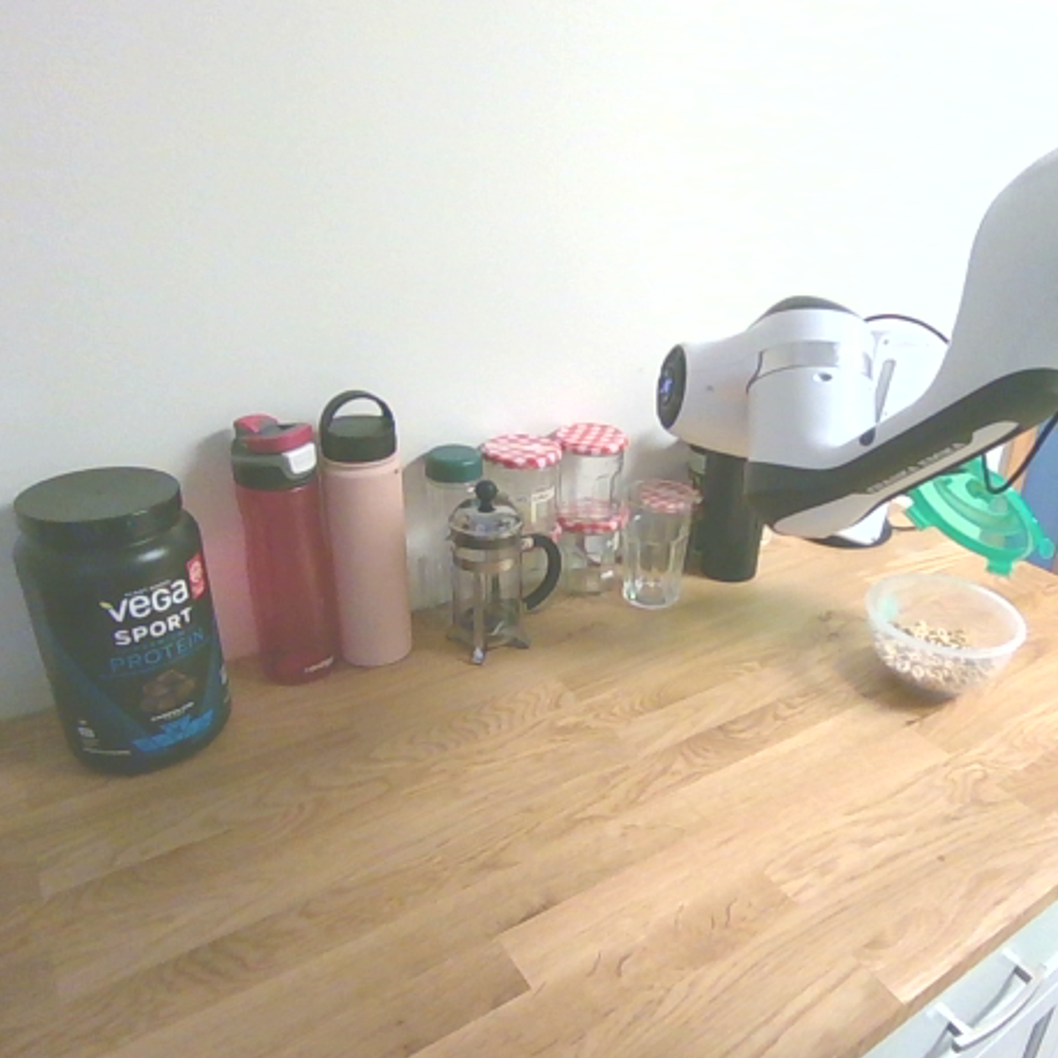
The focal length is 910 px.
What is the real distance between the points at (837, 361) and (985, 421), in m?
0.152
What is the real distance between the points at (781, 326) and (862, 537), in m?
0.260
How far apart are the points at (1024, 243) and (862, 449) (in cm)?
16.3
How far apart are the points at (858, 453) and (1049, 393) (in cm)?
12.8
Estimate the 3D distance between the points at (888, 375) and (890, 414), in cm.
3.6
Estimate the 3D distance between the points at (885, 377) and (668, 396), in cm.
21.3
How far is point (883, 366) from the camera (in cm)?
81.0
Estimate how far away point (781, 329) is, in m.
0.668
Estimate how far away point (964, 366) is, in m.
0.524
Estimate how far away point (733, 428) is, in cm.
73.5
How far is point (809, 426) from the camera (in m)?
0.646
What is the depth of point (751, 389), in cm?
69.1
